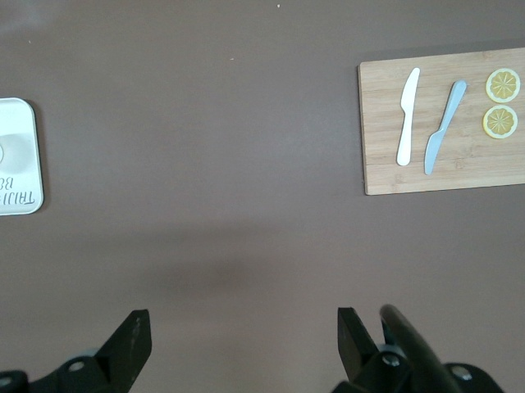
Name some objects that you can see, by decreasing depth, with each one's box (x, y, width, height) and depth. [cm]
- white plastic box: [0, 97, 43, 118], 61.0 cm
- wooden cutting board: [358, 48, 167, 147], 56.6 cm
- white plastic knife: [396, 68, 24, 98], 55.9 cm
- yellow lemon slice: [482, 105, 36, 34], 55.9 cm
- white plastic knife: [424, 79, 43, 96], 55.5 cm
- yellow lemon slice: [486, 68, 34, 35], 55.5 cm

